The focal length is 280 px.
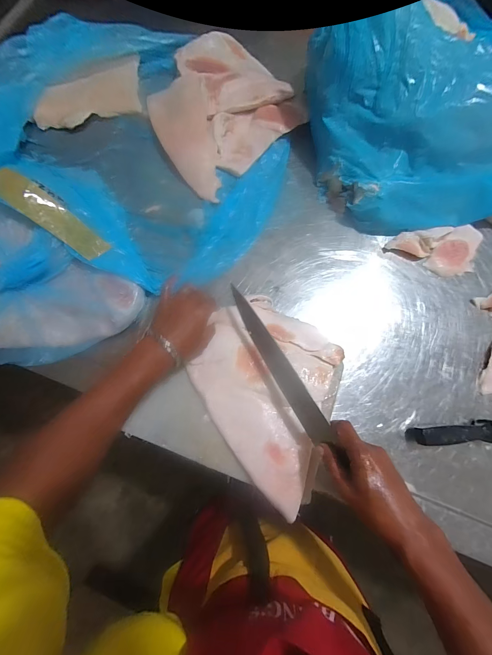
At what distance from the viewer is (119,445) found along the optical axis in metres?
1.106

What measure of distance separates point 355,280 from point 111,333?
0.455 m

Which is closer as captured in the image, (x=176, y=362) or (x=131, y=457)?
(x=176, y=362)

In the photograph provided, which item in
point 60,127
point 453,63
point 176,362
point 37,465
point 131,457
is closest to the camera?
point 37,465

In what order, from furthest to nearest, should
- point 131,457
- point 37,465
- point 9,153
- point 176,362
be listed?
point 131,457, point 9,153, point 176,362, point 37,465

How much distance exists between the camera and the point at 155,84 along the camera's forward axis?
2.088 feet

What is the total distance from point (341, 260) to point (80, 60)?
0.739m

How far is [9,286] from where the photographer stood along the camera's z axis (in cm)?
43.4

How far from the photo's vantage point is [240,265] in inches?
21.17

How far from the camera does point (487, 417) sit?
469mm

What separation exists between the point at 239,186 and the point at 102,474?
111.6 centimetres

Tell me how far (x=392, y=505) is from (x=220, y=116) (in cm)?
71.7

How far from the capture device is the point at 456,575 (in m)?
0.269

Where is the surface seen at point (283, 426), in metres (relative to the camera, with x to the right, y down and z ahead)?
(0.059, 0.153, 0.431)

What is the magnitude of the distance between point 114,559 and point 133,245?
1.206 metres

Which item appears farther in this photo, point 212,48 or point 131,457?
point 131,457

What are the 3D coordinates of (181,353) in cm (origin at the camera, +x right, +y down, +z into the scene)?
(-9.3, 3.8, 40.3)

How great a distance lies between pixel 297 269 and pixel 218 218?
0.190 metres

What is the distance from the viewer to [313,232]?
0.553 m

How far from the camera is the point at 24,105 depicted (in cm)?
58.7

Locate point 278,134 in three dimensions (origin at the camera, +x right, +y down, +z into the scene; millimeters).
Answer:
(68, -401, 577)

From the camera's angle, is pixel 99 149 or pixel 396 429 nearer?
pixel 396 429

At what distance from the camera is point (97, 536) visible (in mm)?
1044
